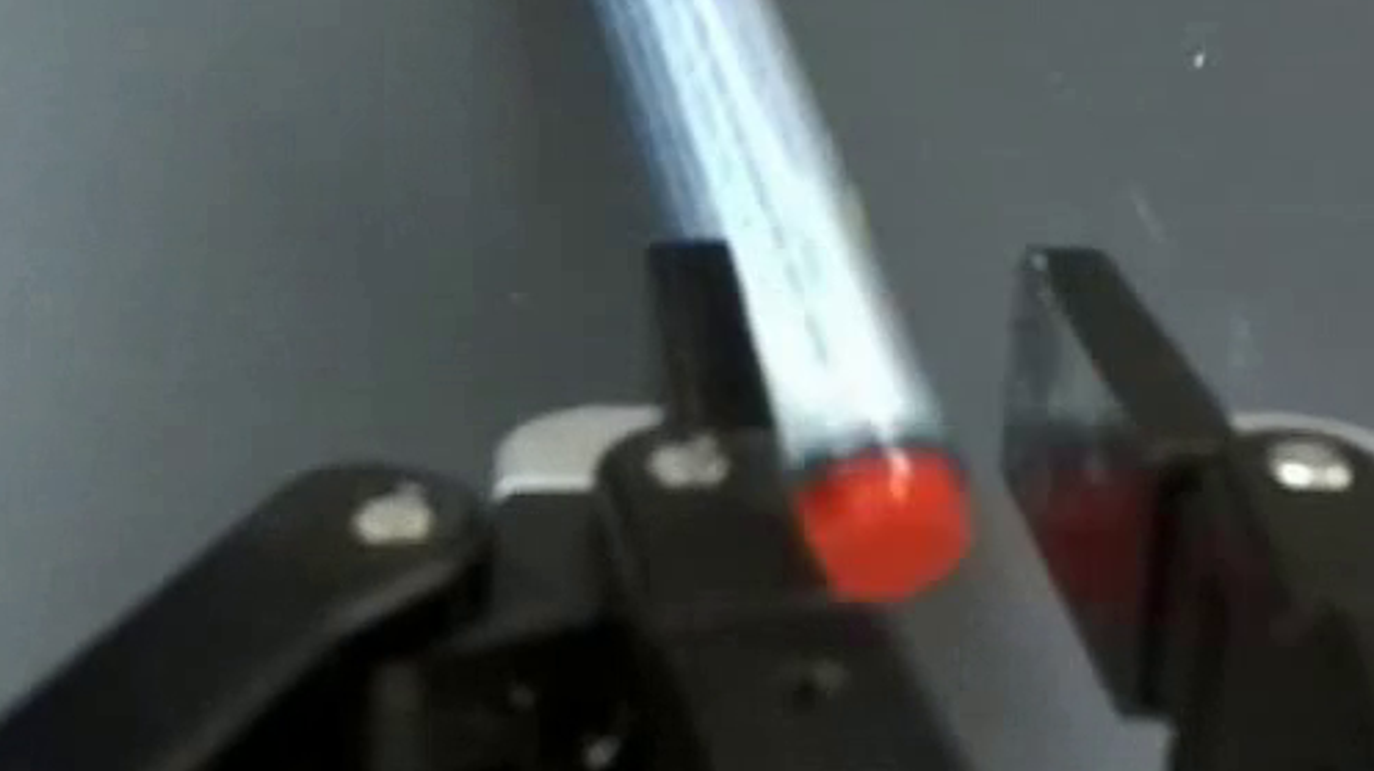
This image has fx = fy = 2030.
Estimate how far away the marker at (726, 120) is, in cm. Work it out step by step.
True size ≈ 1.8 cm
Opposite edges: (643, 155), (807, 88)
Size in pixels = sqrt((807 - 643)^2 + (155 - 88)^2) = 177 px
Distance = focal length * true size / size in pixels = 2030 * 1.8 / 177 = 20.6 cm
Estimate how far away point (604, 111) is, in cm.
24.5
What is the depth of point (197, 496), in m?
0.227
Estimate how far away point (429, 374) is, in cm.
23.3
